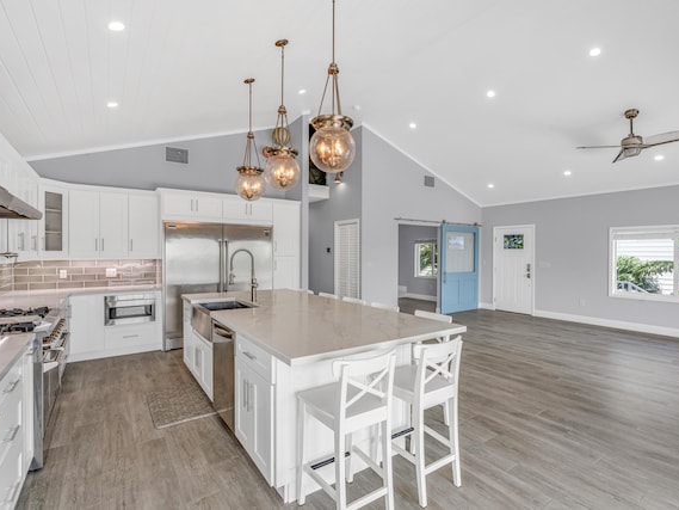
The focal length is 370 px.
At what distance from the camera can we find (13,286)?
476 centimetres

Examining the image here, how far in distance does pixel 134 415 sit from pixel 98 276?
288cm

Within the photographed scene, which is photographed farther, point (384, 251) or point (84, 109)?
point (384, 251)

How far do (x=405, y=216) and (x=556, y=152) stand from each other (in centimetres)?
290

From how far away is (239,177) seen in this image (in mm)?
3934

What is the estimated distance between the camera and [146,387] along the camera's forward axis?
12.7 ft

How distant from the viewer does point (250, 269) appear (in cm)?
583

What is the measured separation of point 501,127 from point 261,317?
16.5 ft

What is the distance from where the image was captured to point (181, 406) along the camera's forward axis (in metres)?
3.38

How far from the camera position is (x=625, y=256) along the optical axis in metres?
6.78

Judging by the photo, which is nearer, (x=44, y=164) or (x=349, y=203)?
(x=44, y=164)

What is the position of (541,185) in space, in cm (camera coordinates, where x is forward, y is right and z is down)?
(735, 410, -140)

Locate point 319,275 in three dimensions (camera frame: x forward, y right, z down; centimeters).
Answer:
(836, -45, 46)

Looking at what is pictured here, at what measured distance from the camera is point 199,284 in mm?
5426

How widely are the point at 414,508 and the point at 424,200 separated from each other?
21.5 feet

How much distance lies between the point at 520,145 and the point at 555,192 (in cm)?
201

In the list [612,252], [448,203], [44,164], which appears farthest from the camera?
[448,203]

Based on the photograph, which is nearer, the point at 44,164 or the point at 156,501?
the point at 156,501

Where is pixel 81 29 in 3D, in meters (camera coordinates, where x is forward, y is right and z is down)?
(2.30, -1.56, -1.37)

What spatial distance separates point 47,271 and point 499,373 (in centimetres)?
589

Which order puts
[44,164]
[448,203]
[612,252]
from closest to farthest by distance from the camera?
[44,164] < [612,252] < [448,203]

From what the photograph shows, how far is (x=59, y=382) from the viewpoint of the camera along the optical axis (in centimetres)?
355

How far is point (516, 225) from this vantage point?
8385mm
